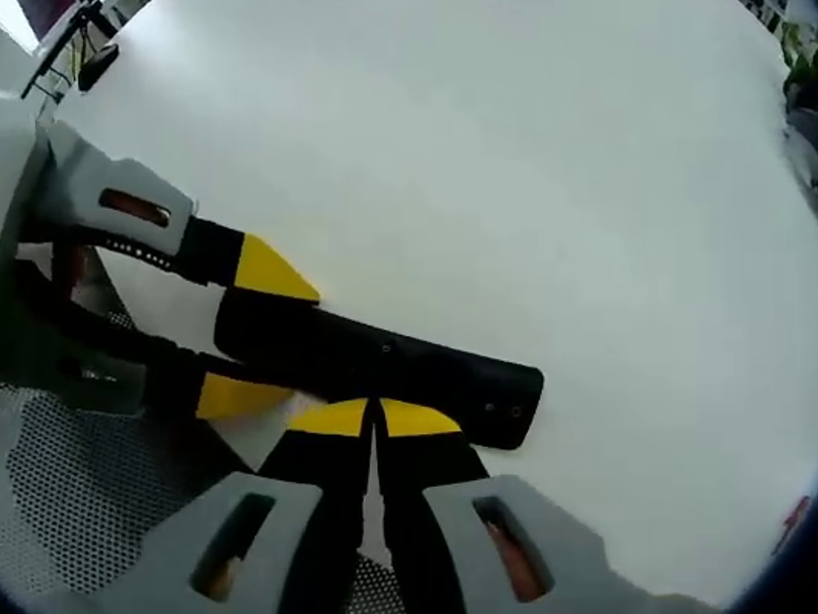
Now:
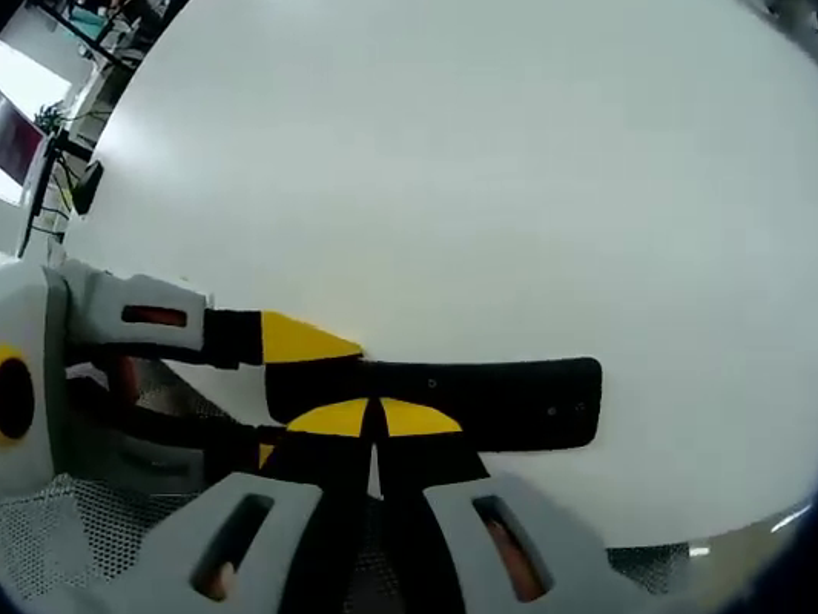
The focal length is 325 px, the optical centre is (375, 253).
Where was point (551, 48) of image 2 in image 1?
[583, 113]
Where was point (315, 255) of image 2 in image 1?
[282, 212]
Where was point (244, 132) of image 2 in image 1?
[265, 69]
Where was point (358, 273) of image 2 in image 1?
[313, 245]
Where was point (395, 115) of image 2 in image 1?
[408, 112]
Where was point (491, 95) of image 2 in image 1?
[505, 132]
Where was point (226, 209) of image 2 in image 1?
[219, 135]
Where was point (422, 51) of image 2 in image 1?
[462, 62]
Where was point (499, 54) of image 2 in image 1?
[531, 97]
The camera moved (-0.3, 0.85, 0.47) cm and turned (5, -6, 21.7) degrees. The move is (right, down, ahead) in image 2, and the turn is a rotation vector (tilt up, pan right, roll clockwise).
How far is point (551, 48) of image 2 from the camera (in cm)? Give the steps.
In image 1: (583, 113)
Lens distortion: too large to triangulate
Depth by eye: about 14.6 cm
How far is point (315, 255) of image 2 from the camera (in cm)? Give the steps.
In image 1: (282, 212)
Lens distortion: small
Without the rotation = (282, 212) rotated by (-5, 6, -21.7) degrees = (314, 270)
Parallax in y = 270 - 255 = 15 px
Pixels from centre = 270 - 253 = 17 px
Depth = (focal length * move down - pixels from centre * move ahead) / parallax = (325 * 0.85 - 17 * 0.47) / 15 = (276.25 - 7.99) / 15 = 268.26 / 15 = 17.9 cm
